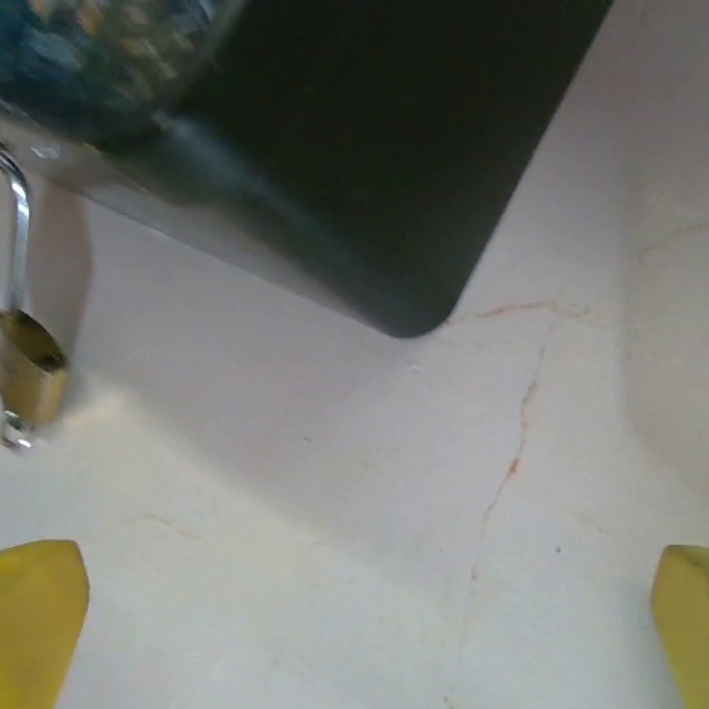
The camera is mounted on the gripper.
| side offset the brass padlock @ [29, 362] | 4 inches left. |
| end effector to the brass padlock @ [29, 362] axial | 4 inches. |
